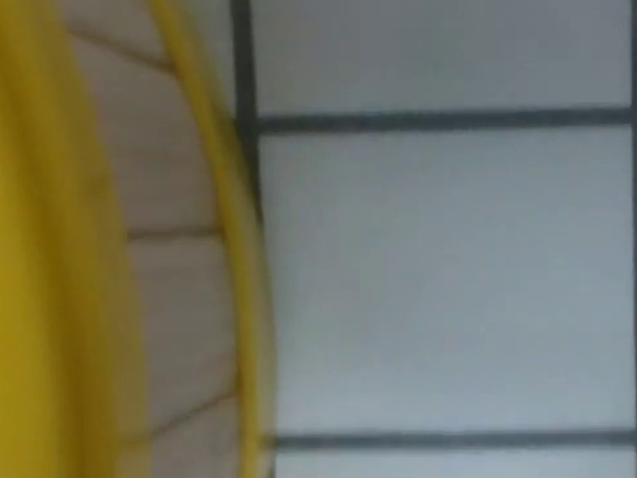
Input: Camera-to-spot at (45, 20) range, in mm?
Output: Roughly 94 mm.
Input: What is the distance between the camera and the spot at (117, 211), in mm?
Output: Roughly 97 mm.
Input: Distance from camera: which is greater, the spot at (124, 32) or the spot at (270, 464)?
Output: The spot at (270, 464).
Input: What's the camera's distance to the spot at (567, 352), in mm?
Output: Roughly 155 mm.
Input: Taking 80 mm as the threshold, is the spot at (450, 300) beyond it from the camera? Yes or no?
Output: Yes.
